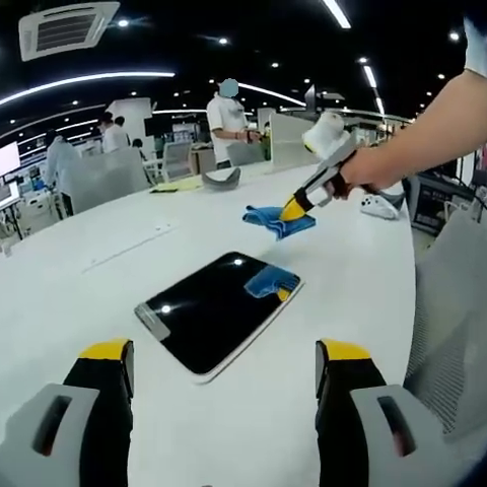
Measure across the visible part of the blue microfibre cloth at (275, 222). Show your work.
Actual size ~ 10.4 cm
Edges: (244, 214), (302, 230)
Size in the image = sqrt((302 - 244)**2 + (230 - 214)**2) = 60 px
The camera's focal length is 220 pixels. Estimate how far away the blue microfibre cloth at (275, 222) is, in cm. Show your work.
Depth = focal length * actual size / size in the image = 220 * 10.4 / 60 = 38.1 cm
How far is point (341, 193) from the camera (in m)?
0.30
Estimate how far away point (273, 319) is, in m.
0.28
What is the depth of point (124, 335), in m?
0.26
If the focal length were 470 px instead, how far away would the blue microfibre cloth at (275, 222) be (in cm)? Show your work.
Depth = focal length * actual size / size in the image = 470 * 10.4 / 60 = 81.5 cm
